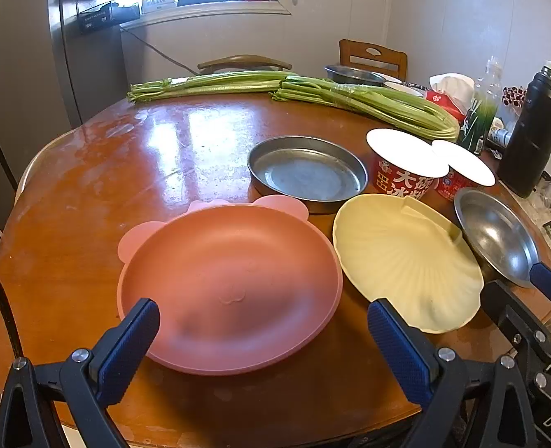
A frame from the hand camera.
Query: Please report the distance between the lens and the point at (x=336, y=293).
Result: 15.8 centimetres
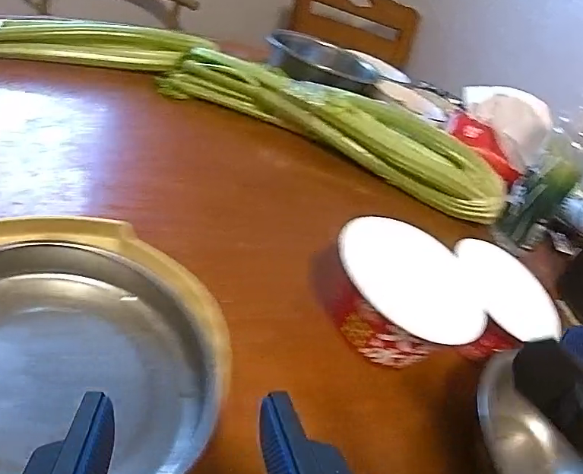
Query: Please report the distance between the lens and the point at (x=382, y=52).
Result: 135.2 centimetres
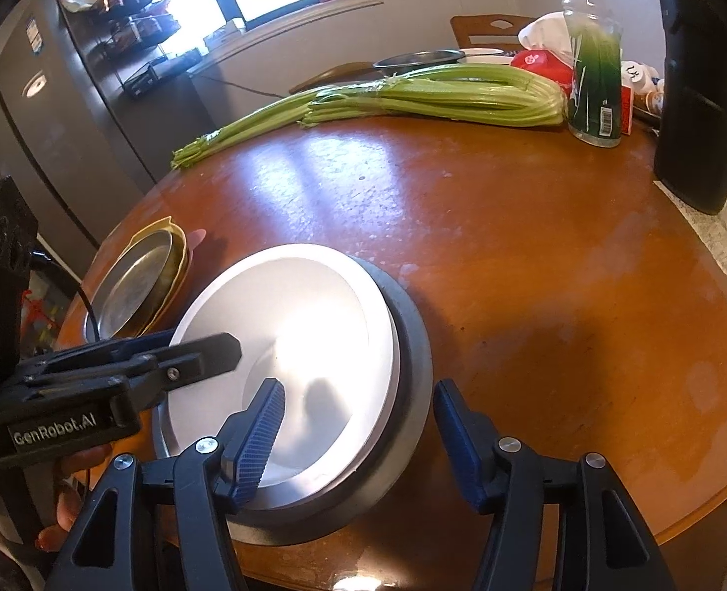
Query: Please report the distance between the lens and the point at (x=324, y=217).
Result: 26.5 centimetres
